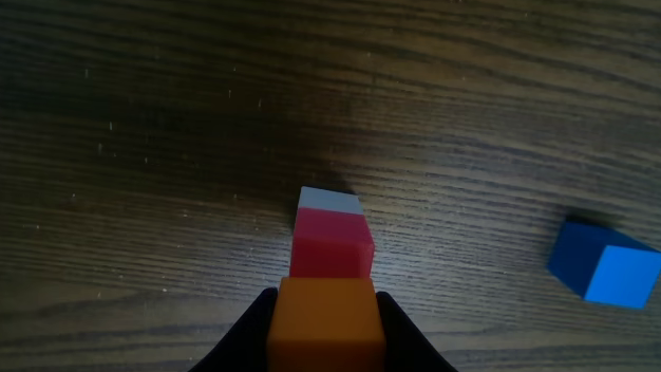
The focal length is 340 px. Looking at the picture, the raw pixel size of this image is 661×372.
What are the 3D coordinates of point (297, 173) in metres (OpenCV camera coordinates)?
(-0.015, -0.005, 0.153)

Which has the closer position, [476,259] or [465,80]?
[465,80]

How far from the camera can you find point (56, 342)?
6.77 inches

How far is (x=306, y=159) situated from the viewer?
152 mm

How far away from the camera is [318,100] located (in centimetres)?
14.6

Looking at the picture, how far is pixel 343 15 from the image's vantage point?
0.452 feet

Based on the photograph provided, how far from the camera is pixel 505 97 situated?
5.82 inches

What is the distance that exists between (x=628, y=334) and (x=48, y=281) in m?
0.296

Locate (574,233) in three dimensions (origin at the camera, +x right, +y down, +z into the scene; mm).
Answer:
(110, 21, 155)

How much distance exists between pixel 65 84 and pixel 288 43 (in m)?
0.096

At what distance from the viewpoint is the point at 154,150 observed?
14.9cm

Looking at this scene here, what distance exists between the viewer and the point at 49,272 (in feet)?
0.531

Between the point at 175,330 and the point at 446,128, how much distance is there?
16.4 centimetres

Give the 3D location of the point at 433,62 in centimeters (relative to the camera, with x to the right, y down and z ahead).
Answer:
(4.3, -5.1, 14.3)

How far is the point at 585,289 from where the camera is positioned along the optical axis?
5.68 inches

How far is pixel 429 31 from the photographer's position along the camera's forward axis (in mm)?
140

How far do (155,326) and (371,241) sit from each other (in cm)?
13.1

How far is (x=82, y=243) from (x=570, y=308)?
24.3cm

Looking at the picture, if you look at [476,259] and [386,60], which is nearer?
[386,60]

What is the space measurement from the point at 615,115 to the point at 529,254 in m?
0.071
